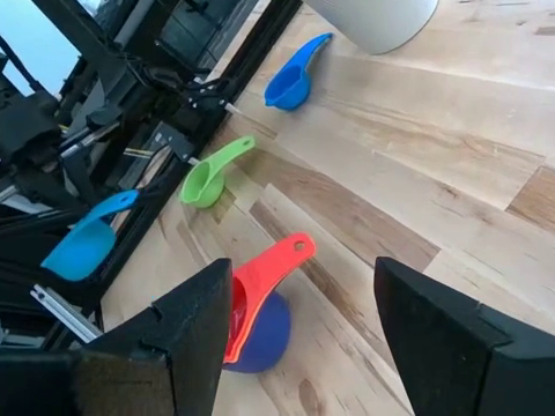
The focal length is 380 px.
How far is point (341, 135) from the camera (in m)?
0.402
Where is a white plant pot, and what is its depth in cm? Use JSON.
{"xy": [378, 23], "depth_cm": 37.1}
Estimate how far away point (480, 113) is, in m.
0.296
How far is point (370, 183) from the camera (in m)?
0.346
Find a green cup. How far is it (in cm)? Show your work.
Pixel: (201, 192)
Opposite edges: (191, 203), (235, 140)
Apparent span = sqrt((235 - 191)^2 + (203 - 140)^2) = 77 px
True span: about 10.6 cm
Distance = focal length * true span / apparent span = 380 * 10.6 / 77 = 52.3 cm
